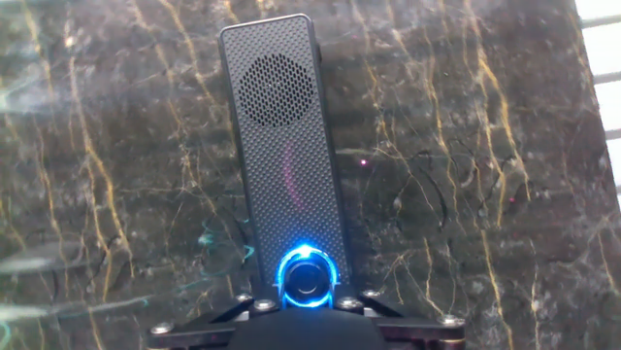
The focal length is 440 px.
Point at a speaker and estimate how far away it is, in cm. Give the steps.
Position in the image: (270, 54)
Endpoints: (264, 21), (302, 246)
Span in pixels = √((302 − 264)² + (246 − 21)²) = 228 px
Real span ≈ 12.0 cm
Distance from the camera = focal length × real span / span in pixels = 440 × 12.0 / 228 = 23.2 cm
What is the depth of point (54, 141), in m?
0.327
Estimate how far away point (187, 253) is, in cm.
32.5
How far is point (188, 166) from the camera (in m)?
0.323
